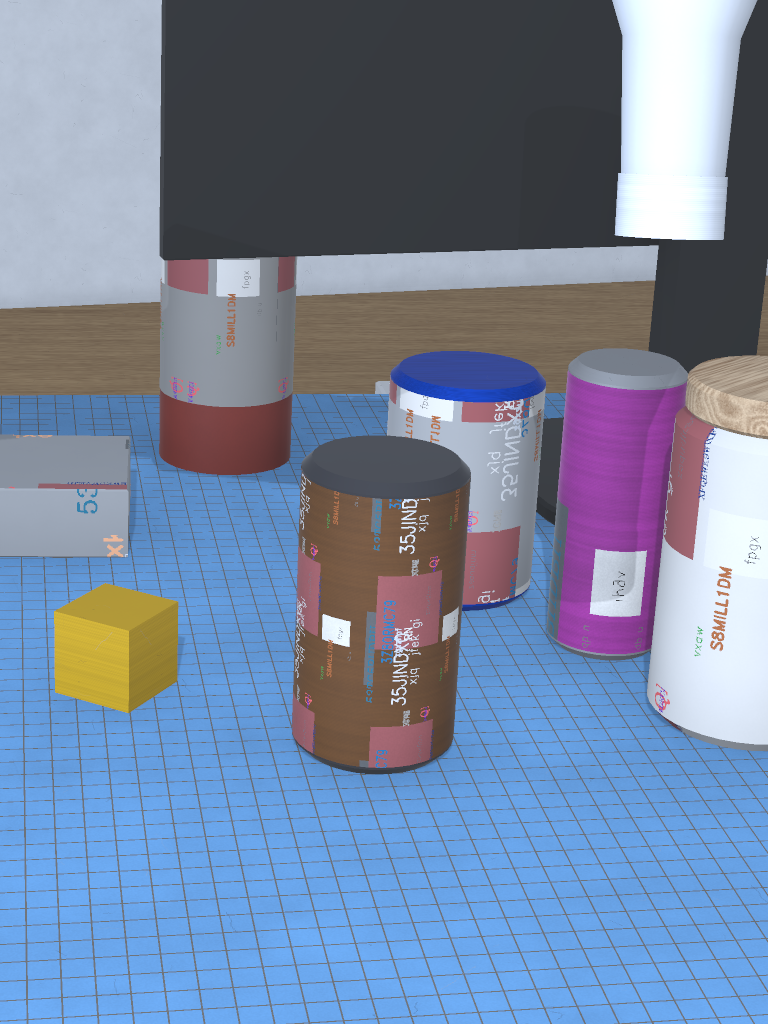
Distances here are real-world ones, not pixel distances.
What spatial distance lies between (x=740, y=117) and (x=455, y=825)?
1.578 ft

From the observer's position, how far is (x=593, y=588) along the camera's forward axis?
34.65 inches

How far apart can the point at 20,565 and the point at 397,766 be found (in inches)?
10.86

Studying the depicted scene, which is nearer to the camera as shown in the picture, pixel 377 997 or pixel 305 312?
pixel 377 997

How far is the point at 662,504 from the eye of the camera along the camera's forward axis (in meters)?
0.872

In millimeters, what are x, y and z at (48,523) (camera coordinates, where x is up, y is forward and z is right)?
(-6, 973, -165)

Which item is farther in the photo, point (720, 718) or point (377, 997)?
point (720, 718)

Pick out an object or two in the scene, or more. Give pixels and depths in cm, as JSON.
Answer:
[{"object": "block", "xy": [116, 647], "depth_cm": 81.3}]

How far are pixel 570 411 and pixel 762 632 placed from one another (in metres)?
0.139

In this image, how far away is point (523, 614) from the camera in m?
0.940

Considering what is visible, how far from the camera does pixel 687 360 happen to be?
43.09 inches

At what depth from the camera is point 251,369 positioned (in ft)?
3.583

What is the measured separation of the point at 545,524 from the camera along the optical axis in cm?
105.9

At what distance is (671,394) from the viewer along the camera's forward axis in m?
0.853

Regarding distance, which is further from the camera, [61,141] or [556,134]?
[61,141]

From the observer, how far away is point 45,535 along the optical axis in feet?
3.197

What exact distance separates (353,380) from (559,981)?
3169mm

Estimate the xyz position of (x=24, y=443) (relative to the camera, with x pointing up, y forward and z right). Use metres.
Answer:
(0.036, 1.031, -0.188)
